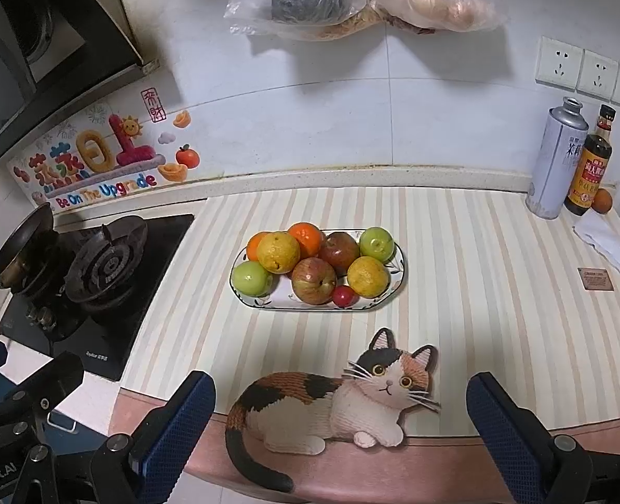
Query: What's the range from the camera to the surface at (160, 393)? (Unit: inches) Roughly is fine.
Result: about 17 inches
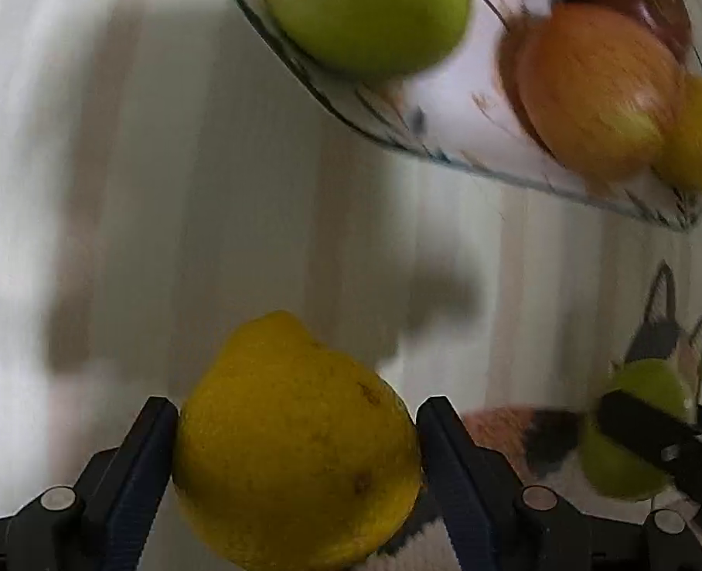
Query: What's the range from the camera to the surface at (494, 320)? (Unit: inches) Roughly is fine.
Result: about 7 inches
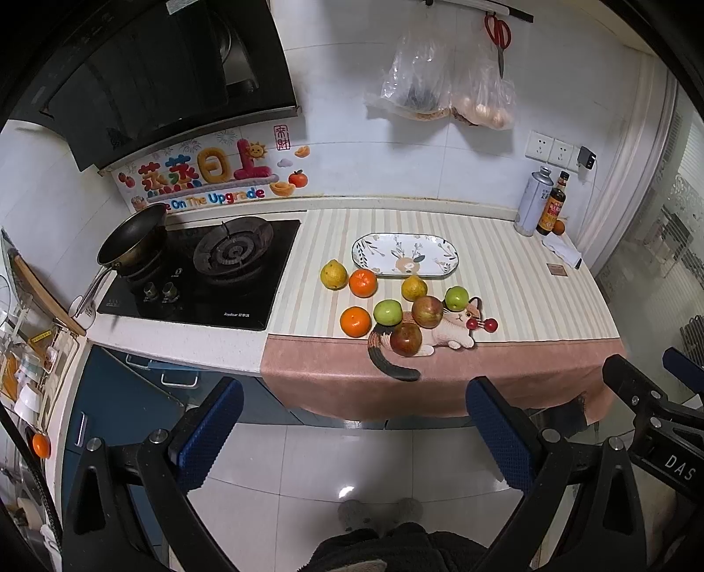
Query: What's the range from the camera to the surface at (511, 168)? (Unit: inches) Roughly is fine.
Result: about 26 inches
